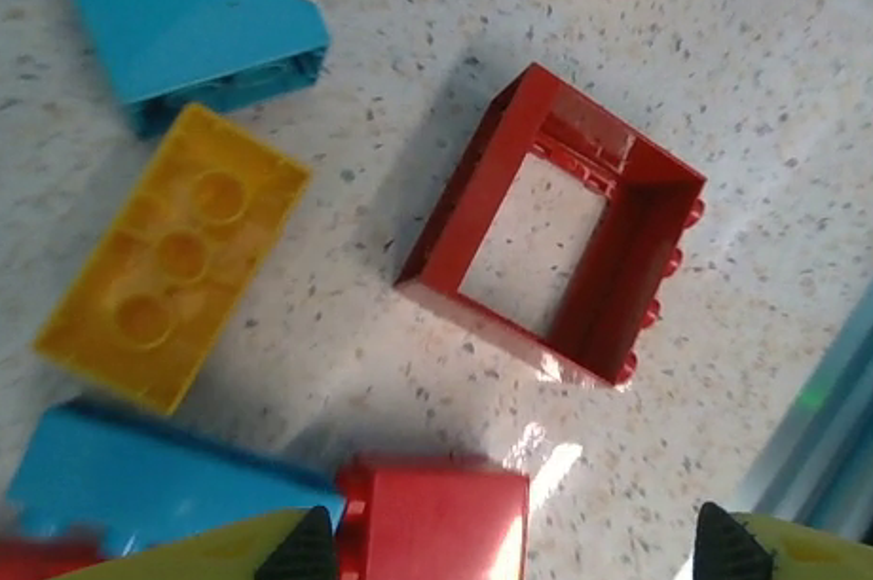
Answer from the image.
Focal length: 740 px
Question: How far do the arm's fingertips sit from the small red brick seen at (x=435, y=535)?
[1] 81 mm [2] 152 mm
Answer: 1

